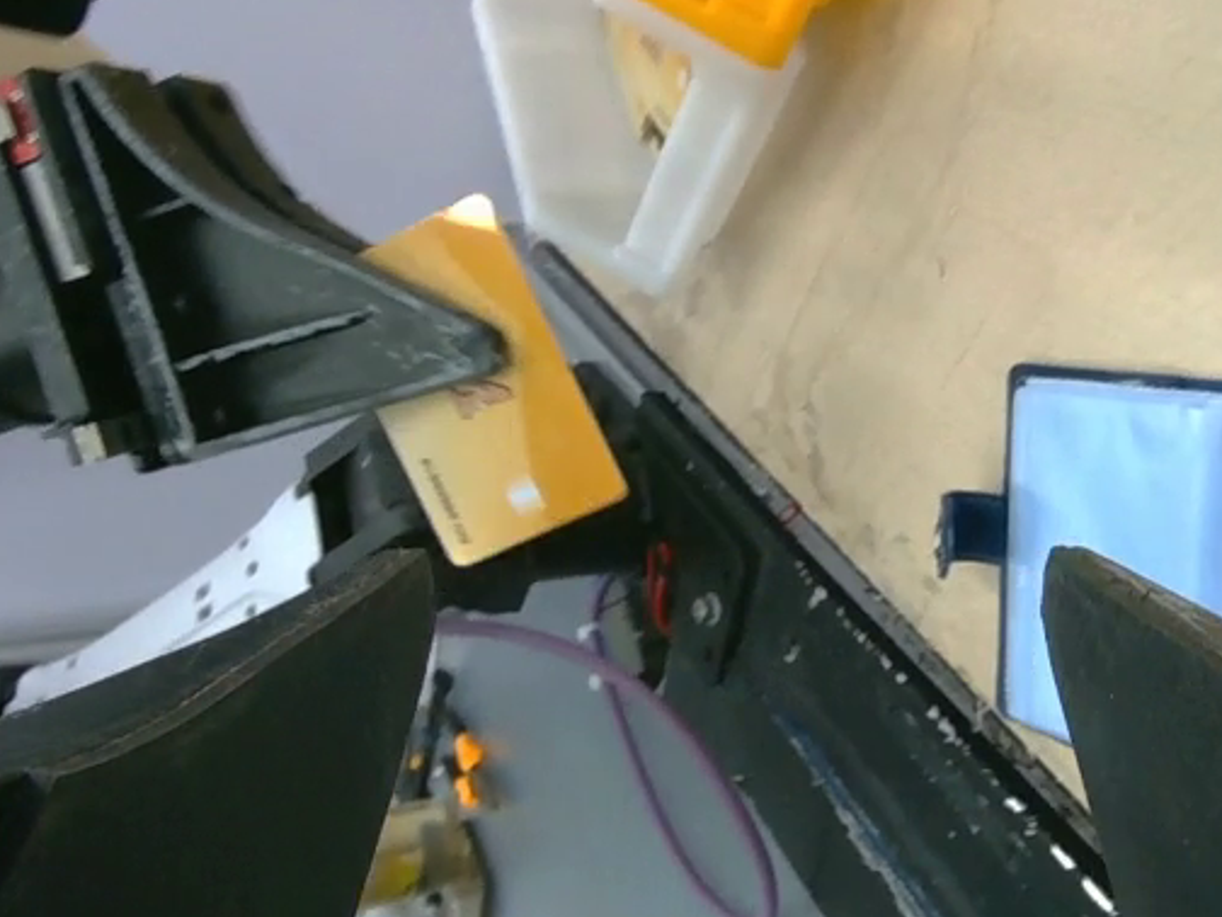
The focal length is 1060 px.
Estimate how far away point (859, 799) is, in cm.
37.4
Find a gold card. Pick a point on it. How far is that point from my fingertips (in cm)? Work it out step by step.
Where the fingertips would meet: at (730, 582), depth ≈ 14.8 cm
Gold card: at (500, 442), depth ≈ 27.2 cm
Ahead = object depth - fingertip depth = 27.2 - 14.8 = 12.4 cm
Right of the fingertips ≈ -6.1 cm
Down from the fingertips ≈ -1.4 cm
Distance = √(ahead² + right² + down²) = √(12.4² + (-6.1)² + (-1.4)²) = 13.9 cm
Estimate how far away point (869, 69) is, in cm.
36.2
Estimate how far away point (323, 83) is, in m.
0.631
